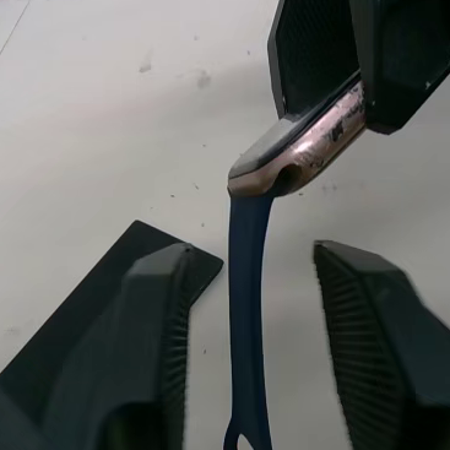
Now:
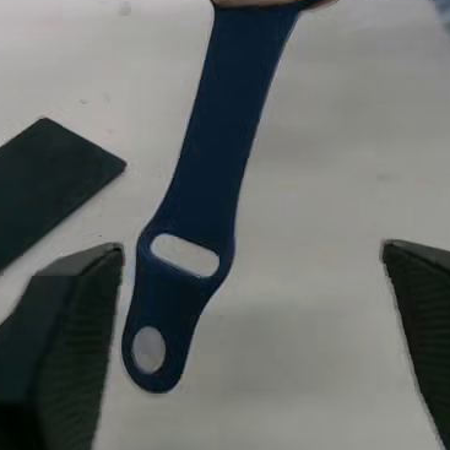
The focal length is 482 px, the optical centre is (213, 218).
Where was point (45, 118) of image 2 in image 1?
[138, 221]
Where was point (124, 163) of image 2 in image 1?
[220, 262]
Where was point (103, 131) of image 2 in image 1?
[194, 225]
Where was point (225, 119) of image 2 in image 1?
moved
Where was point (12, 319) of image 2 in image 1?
on the gripper
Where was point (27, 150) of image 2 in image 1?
[122, 261]
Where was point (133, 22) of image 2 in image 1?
[211, 94]
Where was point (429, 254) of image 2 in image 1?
on the gripper
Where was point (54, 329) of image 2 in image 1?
on the gripper
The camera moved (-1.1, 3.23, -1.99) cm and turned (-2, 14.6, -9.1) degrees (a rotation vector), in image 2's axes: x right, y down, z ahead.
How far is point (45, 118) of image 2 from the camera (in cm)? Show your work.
Match in image 1: (138, 221)
Lens distortion: small
With the camera's turn undone = (138, 221) rotated by (2, -14.6, 9.1) degrees = (6, 181)
Shift in y = 181 − 118 = 63 px
Pixels from centre = 181 − 218 = -37 px
Depth = (focal length × move down − pixels from centre × move ahead) / shift = (482 × 3.23 − (-37) × (-1.99)) / 63 = (1556.86 − 73.63) / 63 = 1483.23 / 63 = 23.5 cm
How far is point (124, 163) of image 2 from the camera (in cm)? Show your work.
Match in image 1: (220, 262)
Lens distortion: small
With the camera's turn undone = (220, 262) rotated by (2, -14.6, 9.1) degrees = (90, 237)
Shift in y = 237 − 163 = 74 px
Pixels from centre = 237 − 218 = 19 px
Depth = (focal length × move down − pixels from centre × move ahead) / shift = (482 × 3.23 − 19 × (-1.99)) / 74 = (1556.86 − (-37.81)) / 74 = 1594.67 / 74 = 21.5 cm
